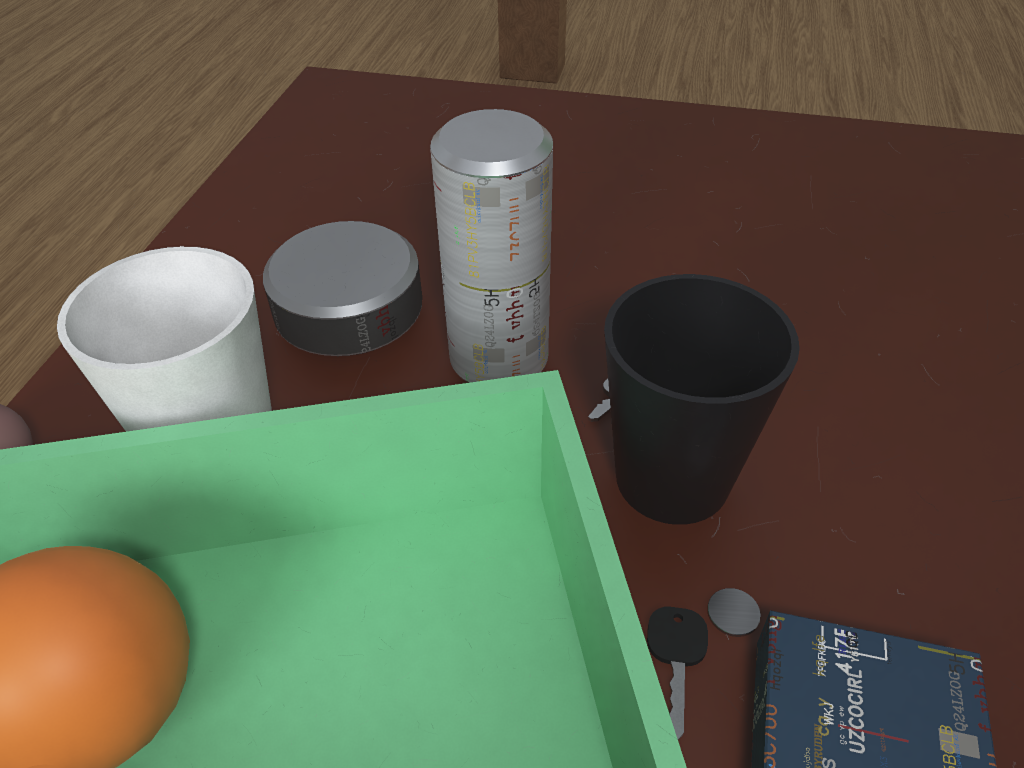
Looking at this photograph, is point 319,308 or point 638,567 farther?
point 319,308

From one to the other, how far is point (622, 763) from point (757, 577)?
0.112 metres

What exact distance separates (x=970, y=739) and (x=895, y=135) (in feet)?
1.531

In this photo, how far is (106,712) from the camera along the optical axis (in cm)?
26.6

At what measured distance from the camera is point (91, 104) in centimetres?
222.3

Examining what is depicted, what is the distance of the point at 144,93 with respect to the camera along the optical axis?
226.2cm

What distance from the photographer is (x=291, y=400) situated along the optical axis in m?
0.440

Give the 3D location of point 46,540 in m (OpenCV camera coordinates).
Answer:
(-0.192, 0.064, 0.349)

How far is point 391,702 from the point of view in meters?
0.323

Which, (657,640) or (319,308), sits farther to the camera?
(319,308)

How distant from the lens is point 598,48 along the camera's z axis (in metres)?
2.417

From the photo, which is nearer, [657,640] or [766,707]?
[766,707]

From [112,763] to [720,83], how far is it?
2.289 meters

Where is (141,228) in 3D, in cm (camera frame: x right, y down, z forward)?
(-79.8, -33.5, 182.5)

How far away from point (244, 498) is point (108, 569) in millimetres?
75

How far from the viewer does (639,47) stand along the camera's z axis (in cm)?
241.8

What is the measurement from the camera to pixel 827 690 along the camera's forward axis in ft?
0.981
